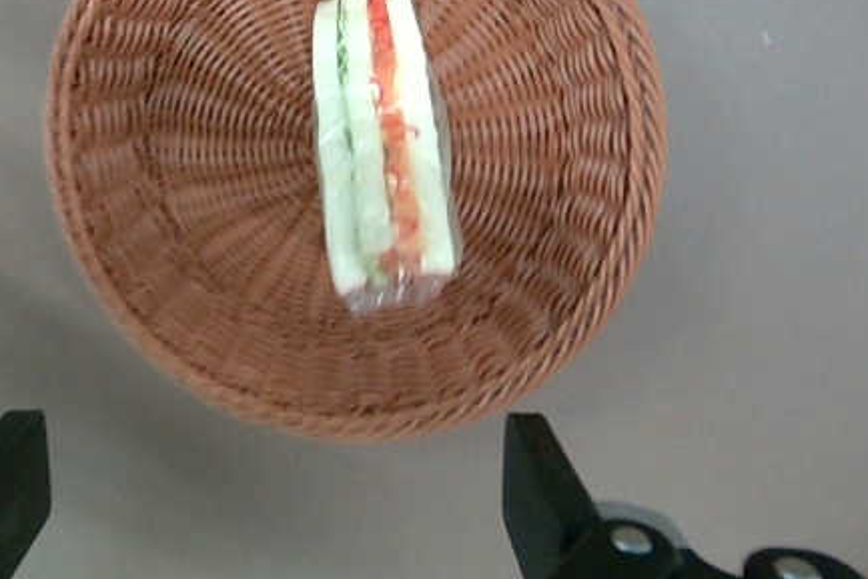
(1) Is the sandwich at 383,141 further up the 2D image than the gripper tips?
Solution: yes
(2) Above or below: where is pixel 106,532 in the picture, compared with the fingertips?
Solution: below
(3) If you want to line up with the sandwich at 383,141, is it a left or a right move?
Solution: right
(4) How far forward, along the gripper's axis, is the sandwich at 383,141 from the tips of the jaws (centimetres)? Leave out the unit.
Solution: 16.3
